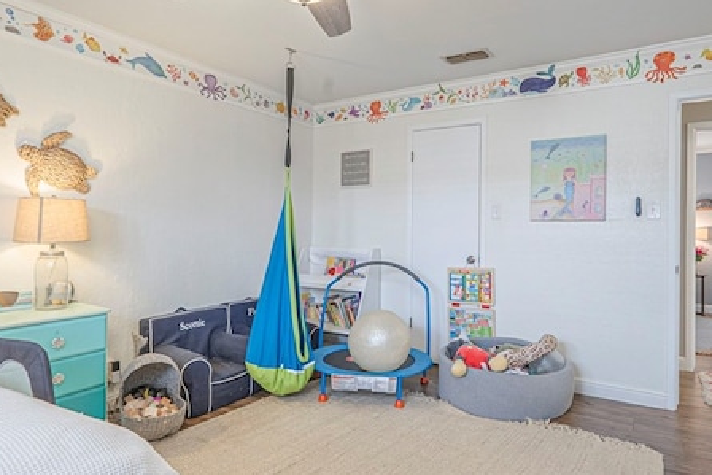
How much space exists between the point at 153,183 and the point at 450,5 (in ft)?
7.29

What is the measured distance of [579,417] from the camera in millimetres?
3076

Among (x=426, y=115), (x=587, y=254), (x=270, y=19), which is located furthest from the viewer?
(x=426, y=115)

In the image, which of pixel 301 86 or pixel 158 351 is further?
pixel 301 86

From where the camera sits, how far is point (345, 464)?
8.05 ft

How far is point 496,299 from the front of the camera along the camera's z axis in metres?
3.83

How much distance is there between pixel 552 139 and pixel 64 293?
325cm

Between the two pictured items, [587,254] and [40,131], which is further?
[587,254]

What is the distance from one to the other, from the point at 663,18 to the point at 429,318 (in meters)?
2.58

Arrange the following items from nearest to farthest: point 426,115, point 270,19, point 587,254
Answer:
point 270,19 → point 587,254 → point 426,115

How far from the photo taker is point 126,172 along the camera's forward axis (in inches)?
126

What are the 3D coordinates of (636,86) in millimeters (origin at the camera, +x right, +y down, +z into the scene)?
(1884, -1014, 3204)

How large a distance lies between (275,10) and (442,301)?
2.56 m

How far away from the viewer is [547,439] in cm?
273

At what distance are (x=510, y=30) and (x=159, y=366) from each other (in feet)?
9.44

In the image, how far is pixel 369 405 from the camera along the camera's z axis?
321 cm

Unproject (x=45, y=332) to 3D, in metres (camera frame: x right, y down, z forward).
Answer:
(-1.44, 0.44, 2.38)

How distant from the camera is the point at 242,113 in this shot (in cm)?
399

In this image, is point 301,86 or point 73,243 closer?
point 73,243

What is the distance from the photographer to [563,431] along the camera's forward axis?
2.83 meters

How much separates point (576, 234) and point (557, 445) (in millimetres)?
1474

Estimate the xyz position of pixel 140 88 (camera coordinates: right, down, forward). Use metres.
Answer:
(-1.42, -0.99, 3.25)

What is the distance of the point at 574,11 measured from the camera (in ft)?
8.51
